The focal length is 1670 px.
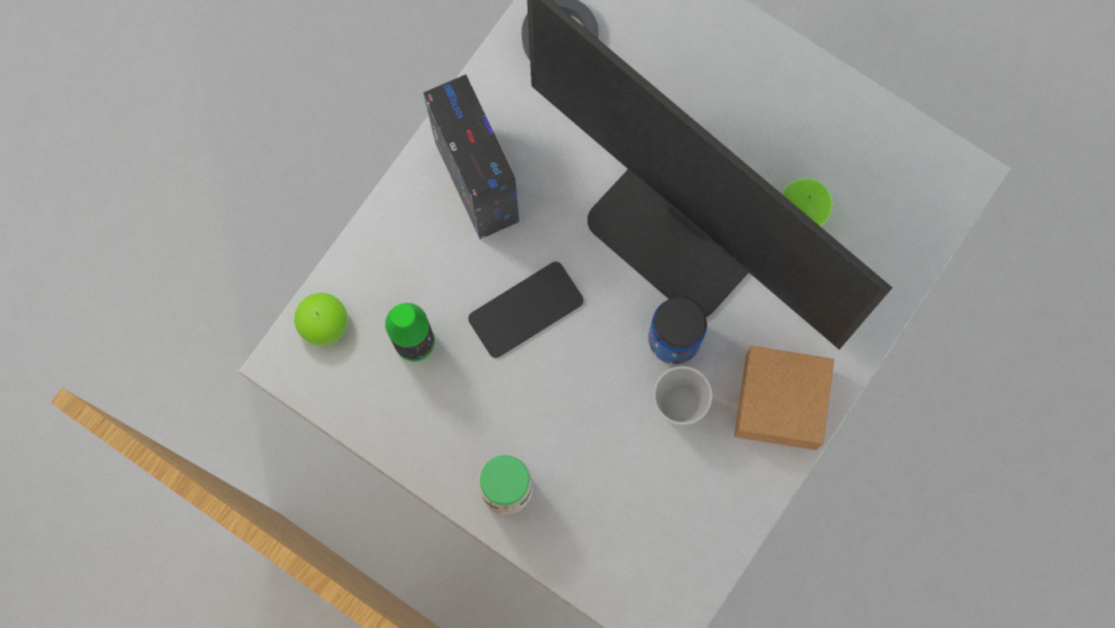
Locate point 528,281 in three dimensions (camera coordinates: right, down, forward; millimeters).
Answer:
(-40, -44, 2274)

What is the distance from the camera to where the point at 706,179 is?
2.012 m

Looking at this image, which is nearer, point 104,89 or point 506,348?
point 506,348

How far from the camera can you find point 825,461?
3115 mm

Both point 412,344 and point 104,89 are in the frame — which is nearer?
point 412,344

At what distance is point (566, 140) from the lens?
2.325 m

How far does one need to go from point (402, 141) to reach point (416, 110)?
68 mm

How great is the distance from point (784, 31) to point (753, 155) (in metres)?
0.188

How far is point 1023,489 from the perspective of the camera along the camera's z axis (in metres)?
3.104

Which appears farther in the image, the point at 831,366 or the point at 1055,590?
the point at 1055,590

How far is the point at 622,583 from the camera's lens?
219.6cm

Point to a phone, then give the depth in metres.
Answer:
(526, 309), 2.266 metres

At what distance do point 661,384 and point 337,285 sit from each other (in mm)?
464

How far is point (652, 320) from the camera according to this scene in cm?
217.2

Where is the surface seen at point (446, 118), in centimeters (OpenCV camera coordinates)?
(-14.1, -24.7, 211.4)

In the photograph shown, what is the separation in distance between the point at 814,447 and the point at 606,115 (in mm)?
519

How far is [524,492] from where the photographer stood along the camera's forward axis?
2.112 m

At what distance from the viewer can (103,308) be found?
318.0 centimetres

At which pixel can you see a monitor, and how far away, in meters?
(691, 192), 2.098 meters
